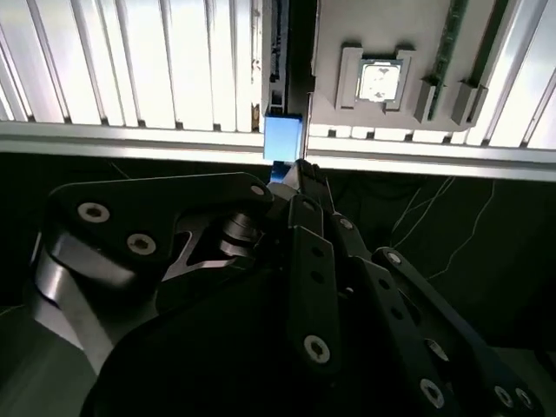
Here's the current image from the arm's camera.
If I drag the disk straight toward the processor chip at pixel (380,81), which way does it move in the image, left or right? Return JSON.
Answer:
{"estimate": "right"}
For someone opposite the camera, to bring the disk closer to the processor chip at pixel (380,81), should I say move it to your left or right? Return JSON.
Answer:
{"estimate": "left"}
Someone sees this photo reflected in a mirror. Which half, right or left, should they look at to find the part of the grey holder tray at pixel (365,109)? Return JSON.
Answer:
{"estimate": "left"}
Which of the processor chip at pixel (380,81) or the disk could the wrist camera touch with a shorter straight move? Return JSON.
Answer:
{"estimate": "the disk"}
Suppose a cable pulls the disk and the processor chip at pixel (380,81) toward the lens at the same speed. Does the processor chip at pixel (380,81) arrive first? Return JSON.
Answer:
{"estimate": "no"}
